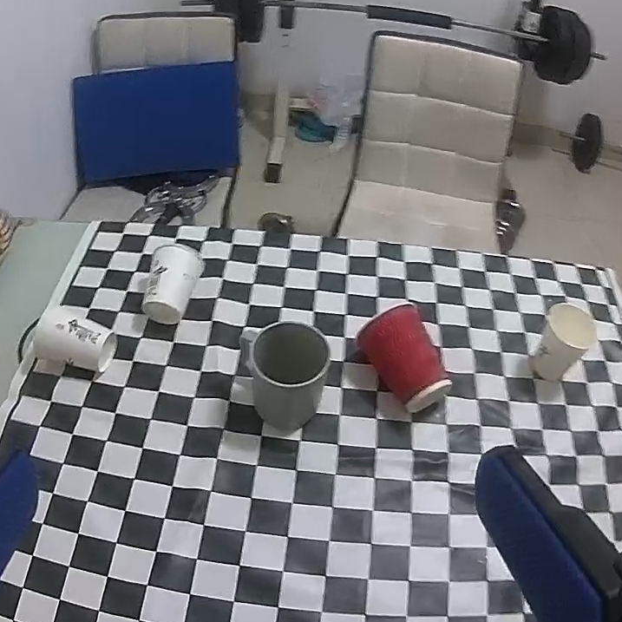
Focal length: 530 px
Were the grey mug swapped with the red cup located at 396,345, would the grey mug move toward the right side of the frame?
Yes

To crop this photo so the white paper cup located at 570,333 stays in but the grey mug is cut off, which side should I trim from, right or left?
Left

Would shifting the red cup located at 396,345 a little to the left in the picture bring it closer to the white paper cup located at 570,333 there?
No

